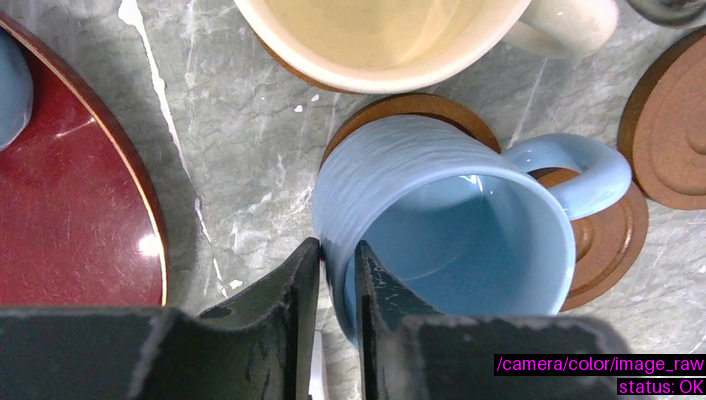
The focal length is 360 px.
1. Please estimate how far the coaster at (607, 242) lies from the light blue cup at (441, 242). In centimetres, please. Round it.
12 cm
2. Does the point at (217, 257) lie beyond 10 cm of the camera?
yes
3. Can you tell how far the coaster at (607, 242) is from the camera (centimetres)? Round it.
23 cm
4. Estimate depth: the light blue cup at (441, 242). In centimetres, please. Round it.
20 cm
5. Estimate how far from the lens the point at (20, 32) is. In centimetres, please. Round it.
15 cm
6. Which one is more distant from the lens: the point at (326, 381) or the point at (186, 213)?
the point at (326, 381)
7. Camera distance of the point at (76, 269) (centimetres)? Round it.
22 cm
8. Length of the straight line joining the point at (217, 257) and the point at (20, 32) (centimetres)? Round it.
14 cm
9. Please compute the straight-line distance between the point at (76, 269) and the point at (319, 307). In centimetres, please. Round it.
15 cm
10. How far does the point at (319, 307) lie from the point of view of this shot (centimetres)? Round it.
25 cm
